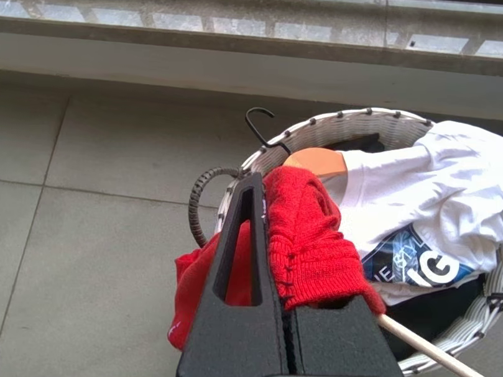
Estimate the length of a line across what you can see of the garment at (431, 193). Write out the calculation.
True span ≈ 18.6 cm
Edges: (416, 142), (459, 284)
Span in pixels = √((459 − 416)² + (284 − 142)²) = 148 px
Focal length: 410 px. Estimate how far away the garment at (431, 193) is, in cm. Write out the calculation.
Depth = focal length × true span ÷ span in pixels = 410 × 18.6 ÷ 148 = 51.5 cm
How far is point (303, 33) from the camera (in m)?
0.69
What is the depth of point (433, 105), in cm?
81.4
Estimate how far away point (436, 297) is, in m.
0.50
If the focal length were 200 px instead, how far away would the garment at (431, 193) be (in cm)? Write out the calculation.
Depth = focal length × true span ÷ span in pixels = 200 × 18.6 ÷ 148 = 25.1 cm
